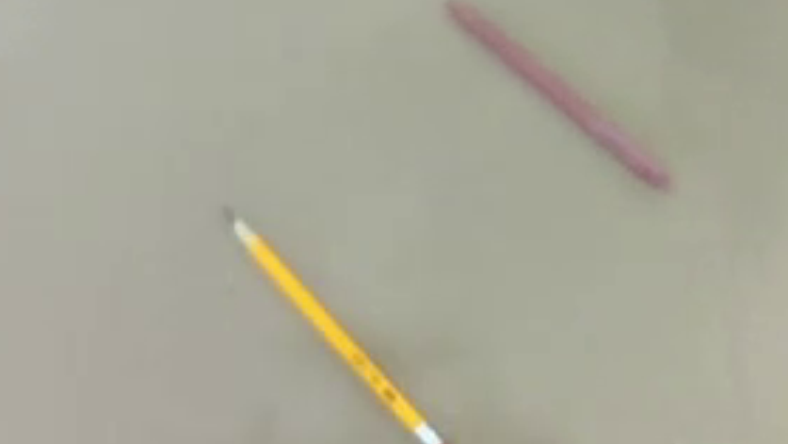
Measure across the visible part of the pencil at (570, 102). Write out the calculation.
Physical size ≈ 14.3 cm
Endpoints: (450, 0), (667, 185)
Apparent size = sqrt((667 - 450)^2 + (185 - 0)^2) = 285 px
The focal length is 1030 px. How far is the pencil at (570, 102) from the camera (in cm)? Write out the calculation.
Depth = focal length * physical size / apparent size = 1030 * 14.3 / 285 = 51.7 cm
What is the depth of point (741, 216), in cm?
48.5
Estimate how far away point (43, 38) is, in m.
0.530
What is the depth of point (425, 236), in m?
0.495
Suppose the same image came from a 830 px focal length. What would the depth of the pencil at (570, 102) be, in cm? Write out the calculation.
Depth = focal length * physical size / apparent size = 830 * 14.3 / 285 = 41.6 cm
